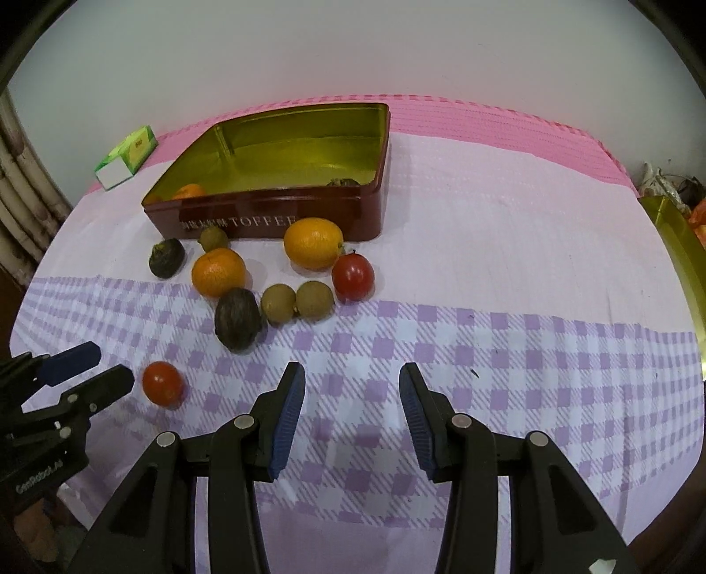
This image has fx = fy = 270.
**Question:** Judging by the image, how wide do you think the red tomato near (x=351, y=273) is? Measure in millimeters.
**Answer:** Just about 26 millimeters.

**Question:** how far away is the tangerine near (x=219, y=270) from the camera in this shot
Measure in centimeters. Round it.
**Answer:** It's 17 centimeters away.

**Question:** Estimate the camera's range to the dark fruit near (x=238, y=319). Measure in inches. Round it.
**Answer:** Roughly 6 inches.

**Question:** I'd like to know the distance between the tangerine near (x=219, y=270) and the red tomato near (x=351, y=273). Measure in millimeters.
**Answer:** About 88 millimeters apart.

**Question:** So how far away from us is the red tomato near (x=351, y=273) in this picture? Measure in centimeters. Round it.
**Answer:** Looks like 16 centimeters.

